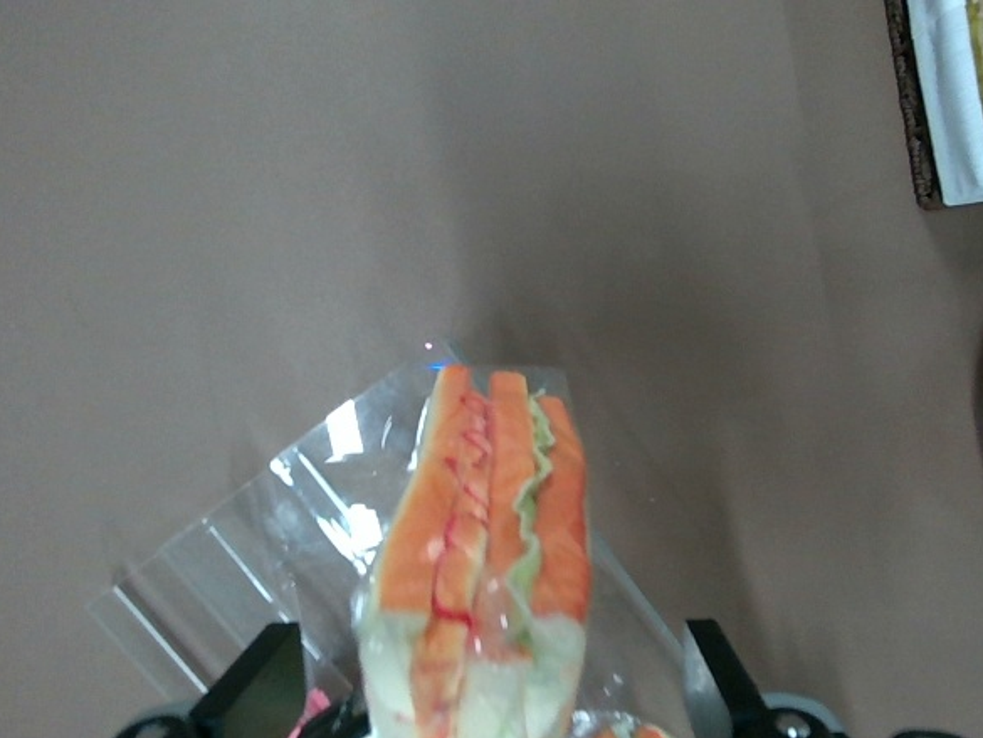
Question: Distance from the end of the fingers to the sandwich at (479, 587), please. (in centimeters)
Answer: around 2.3 cm

